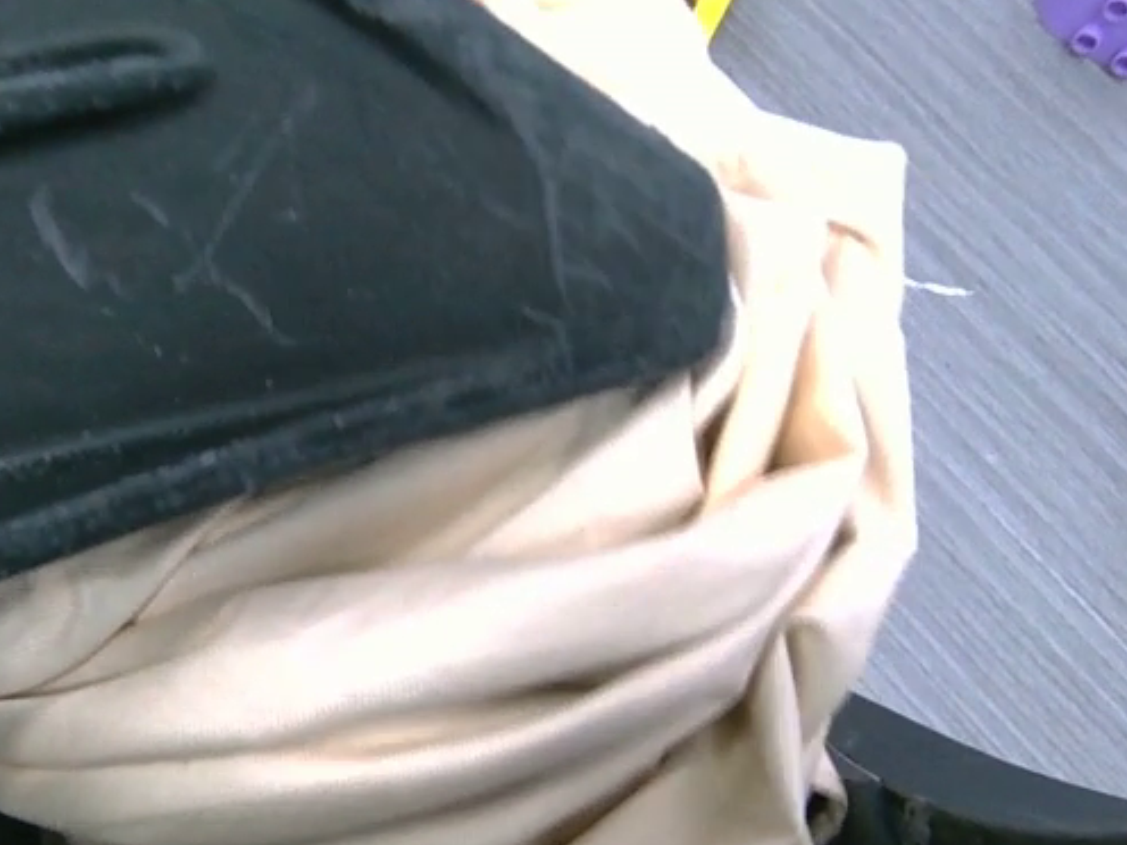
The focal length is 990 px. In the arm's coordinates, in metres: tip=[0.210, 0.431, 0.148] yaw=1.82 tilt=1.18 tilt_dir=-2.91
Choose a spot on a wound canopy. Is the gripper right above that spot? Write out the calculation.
Wound canopy: at (444, 705)
Spot straight below the gripper: (414, 611)
Error right in the picture: about 0.000 m
Error up in the picture: about -0.022 m
Picture right, in the arm's axes = (cos(yaw), sin(yaw)) = (cos(1.82), sin(1.82)) = (-0.247, 0.969)
Picture up, in the arm's axes = (-sin(yaw), cos(yaw)) = (-0.969, -0.247)
Move = error right * picture right + error up * picture up = 0.000 * (-0.247, 0.969) + (-0.022) * (-0.969, -0.247) = (0.021, 0.005) m
Target = tip + move = (0.210, 0.431) + (0.021, 0.005) = (0.231, 0.436) m
Length of the move = sqrt(0.021^2 + 0.005^2) = 0.022 m
Lined up (within 0.02 m)? 0.022 >= 0.02, so no
